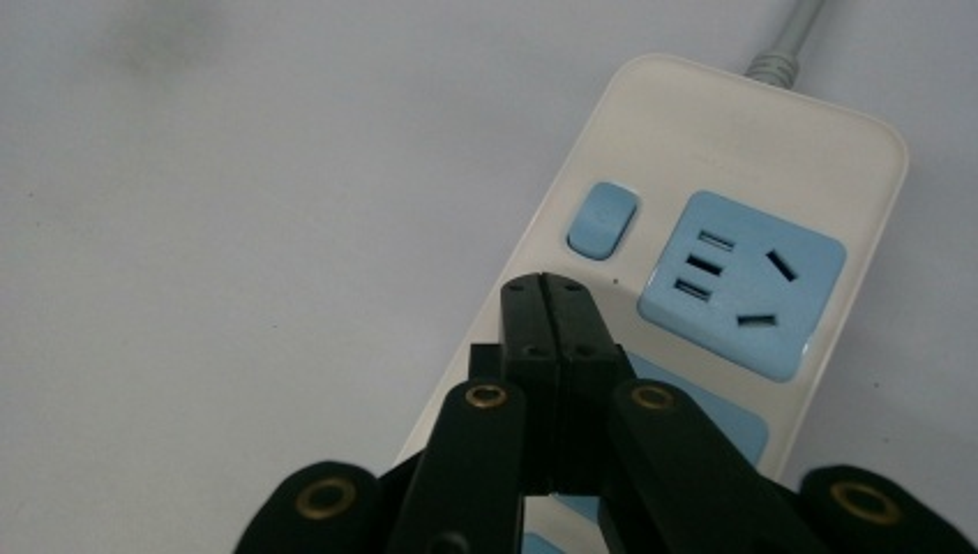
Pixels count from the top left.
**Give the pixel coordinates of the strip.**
[739, 183]

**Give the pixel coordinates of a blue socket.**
[743, 282]

